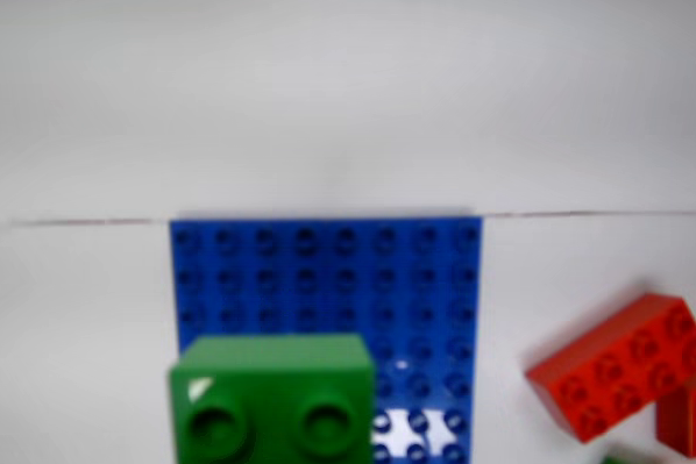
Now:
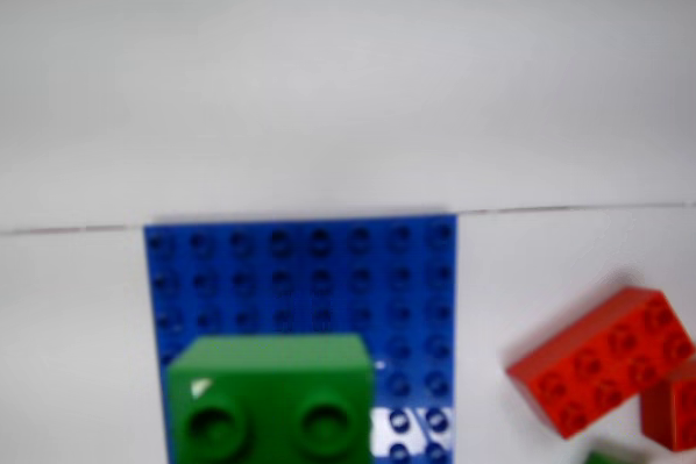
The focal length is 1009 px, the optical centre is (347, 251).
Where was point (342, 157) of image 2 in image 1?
[370, 157]
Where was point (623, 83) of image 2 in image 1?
[650, 90]
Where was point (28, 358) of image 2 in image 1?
[49, 350]
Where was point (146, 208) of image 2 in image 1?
[171, 203]
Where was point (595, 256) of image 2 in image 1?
[617, 262]
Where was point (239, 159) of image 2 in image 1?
[266, 156]
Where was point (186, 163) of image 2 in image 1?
[214, 159]
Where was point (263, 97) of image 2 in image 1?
[293, 94]
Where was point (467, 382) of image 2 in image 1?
[486, 384]
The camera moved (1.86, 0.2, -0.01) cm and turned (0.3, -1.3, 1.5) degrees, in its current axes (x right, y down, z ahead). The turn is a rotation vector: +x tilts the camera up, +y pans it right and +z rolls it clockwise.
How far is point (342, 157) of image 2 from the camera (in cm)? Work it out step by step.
Match in image 1: (370, 157)
Lens distortion: small
With the camera's turn undone = (370, 157) rotated by (-0.3, 1.3, -1.5) degrees = (391, 161)
Parallax in x = 391 − 342 = 49 px
Pixels from centre = 391 − 347 = 44 px
Depth = (focal length × move right − pixels from centre × move ahead) ÷ parallax = (1009 × 1.86 − 44 × (-0.01)) ÷ 49 = (1876.74 − (-0.44)) ÷ 49 = 1877.18 ÷ 49 = 38.3 cm
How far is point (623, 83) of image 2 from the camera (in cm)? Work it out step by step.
Match in image 1: (650, 90)
Lens distortion: small
With the camera's turn undone = (650, 90) rotated by (-0.3, 1.3, -1.5) degrees = (671, 86)
Parallax in x = 671 − 623 = 48 px
Pixels from centre = 671 − 347 = 324 px
Depth = (focal length × move right − pixels from centre × move ahead) ÷ parallax = (1009 × 1.86 − 324 × (-0.01)) ÷ 48 = (1876.74 − (-3.24)) ÷ 48 = 1879.98 ÷ 48 = 39.2 cm
